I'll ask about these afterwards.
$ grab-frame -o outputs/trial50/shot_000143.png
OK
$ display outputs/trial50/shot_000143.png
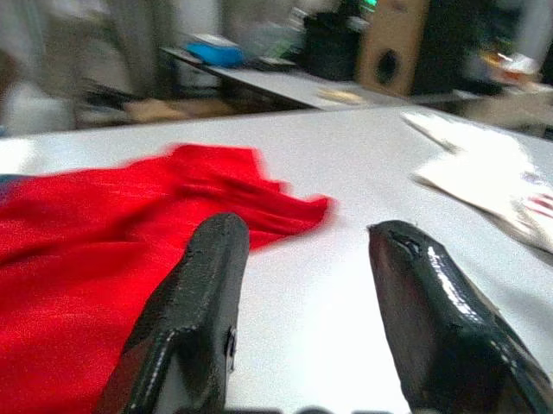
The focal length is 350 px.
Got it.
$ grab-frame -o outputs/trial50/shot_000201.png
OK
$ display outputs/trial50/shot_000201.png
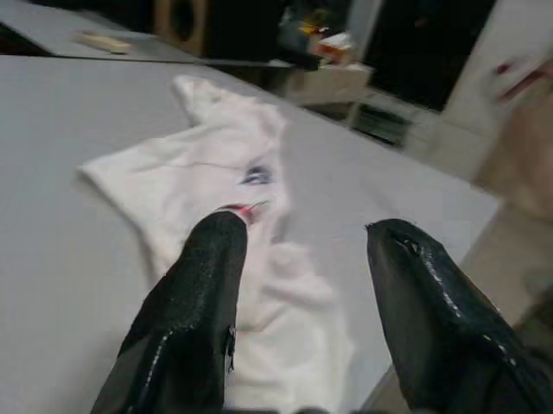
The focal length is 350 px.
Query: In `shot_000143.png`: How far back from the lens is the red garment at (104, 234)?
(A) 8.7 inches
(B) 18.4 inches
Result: A
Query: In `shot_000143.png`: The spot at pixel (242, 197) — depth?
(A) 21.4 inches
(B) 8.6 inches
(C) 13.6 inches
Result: C
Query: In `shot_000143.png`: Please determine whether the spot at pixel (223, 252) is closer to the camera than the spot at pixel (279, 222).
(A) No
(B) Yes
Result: B
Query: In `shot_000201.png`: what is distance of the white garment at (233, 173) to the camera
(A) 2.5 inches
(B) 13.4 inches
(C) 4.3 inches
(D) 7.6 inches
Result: B
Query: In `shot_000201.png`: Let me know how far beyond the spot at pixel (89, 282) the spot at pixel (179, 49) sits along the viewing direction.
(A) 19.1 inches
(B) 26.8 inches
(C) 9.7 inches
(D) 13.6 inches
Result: B
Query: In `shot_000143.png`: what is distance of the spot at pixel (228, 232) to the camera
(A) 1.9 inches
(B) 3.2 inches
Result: B
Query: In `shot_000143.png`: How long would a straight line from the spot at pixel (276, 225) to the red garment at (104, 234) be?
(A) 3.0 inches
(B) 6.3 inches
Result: B
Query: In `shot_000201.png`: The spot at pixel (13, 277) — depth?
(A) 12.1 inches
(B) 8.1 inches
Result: B
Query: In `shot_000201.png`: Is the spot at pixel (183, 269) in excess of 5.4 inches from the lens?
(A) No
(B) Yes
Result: A
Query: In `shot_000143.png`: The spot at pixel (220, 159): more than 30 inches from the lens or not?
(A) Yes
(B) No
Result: B
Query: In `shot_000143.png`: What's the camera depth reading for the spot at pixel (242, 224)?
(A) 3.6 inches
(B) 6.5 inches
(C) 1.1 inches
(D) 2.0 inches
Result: A
